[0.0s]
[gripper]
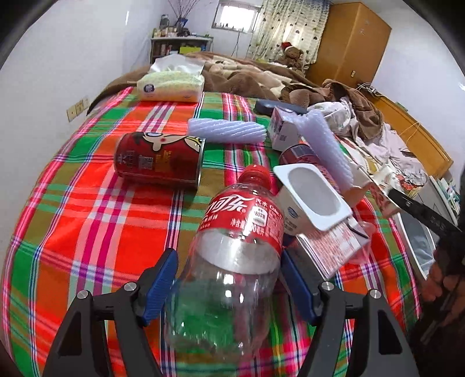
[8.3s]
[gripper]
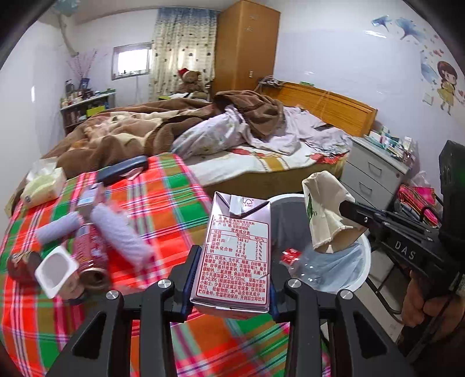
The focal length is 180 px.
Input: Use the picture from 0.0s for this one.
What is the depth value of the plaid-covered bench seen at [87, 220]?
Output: ~12.8 centimeters
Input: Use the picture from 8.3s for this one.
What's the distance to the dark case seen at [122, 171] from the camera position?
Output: ~36.2 centimeters
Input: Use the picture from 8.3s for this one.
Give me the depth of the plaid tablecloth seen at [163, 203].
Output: ~32.2 centimeters
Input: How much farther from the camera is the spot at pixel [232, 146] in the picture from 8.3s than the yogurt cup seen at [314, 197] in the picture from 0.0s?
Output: 70.1 centimeters
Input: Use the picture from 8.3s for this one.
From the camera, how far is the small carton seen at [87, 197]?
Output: ~23.0 centimeters
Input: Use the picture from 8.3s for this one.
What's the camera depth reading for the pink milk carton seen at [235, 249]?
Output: ~8.6 centimeters
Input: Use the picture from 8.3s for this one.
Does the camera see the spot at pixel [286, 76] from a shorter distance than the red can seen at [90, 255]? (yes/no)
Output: no
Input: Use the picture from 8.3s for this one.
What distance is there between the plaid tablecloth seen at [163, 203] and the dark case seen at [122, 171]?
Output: ~15.4 centimeters
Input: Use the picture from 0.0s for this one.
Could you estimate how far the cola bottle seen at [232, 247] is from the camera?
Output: ~8.8 centimeters
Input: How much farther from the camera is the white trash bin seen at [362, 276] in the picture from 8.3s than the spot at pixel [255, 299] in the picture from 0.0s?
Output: 13.5 centimeters
